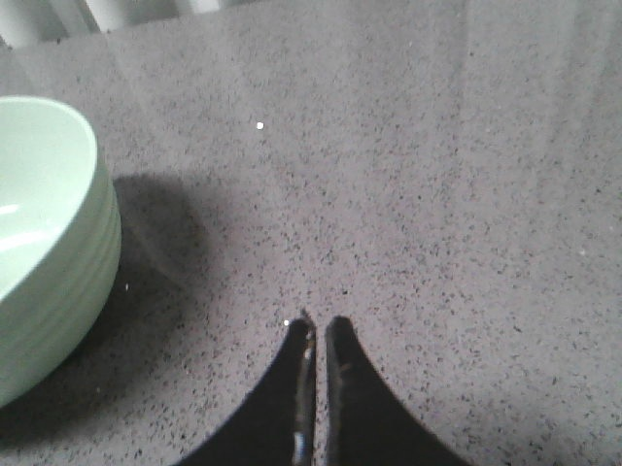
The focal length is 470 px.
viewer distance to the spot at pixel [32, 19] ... 58.5 centimetres
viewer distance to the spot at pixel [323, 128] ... 37.2 centimetres
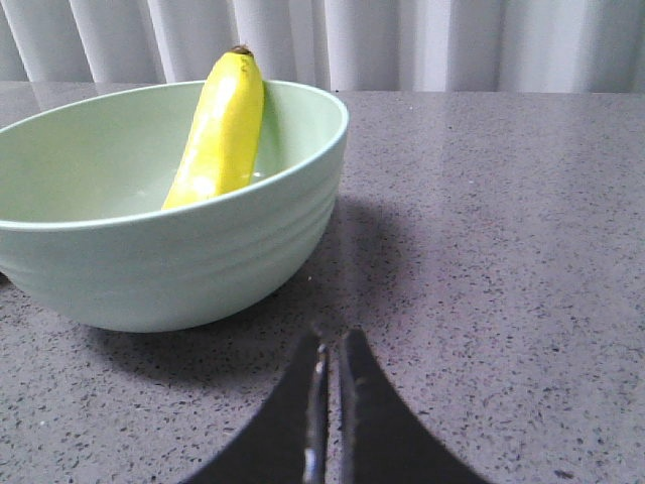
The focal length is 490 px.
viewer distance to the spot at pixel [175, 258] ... 18.9 centimetres
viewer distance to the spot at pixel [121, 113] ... 32.7 centimetres
